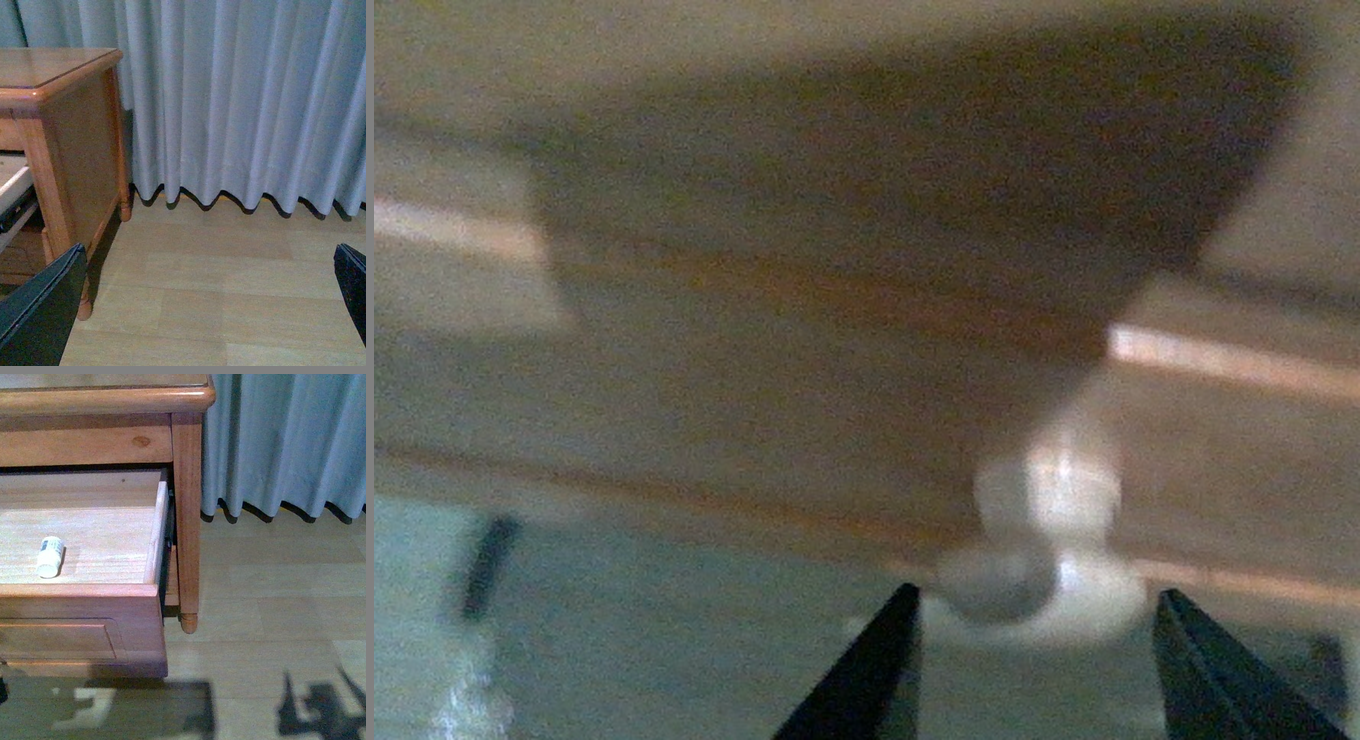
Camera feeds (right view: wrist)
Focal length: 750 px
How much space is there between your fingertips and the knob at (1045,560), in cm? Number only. 1.3
